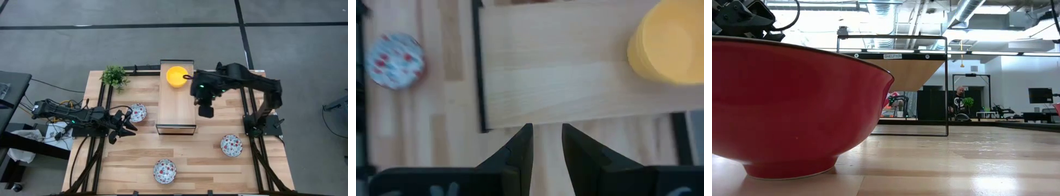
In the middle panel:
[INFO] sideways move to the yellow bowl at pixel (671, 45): Right 19.0cm.
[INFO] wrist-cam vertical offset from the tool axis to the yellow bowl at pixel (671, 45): Up 3.8cm.
